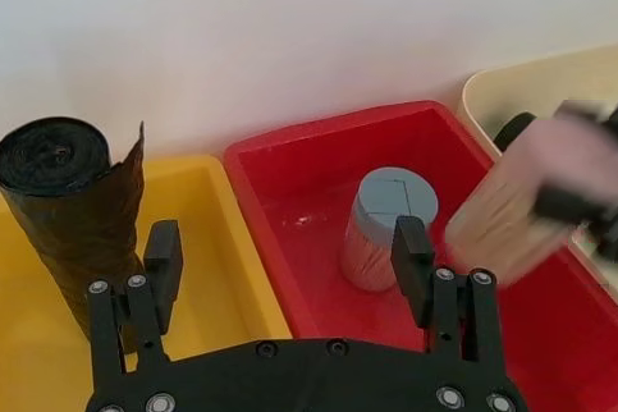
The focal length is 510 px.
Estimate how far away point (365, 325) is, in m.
0.355
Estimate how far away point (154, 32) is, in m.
0.284
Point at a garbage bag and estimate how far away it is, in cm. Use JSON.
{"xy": [73, 216], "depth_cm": 20.6}
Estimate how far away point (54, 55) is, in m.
0.269
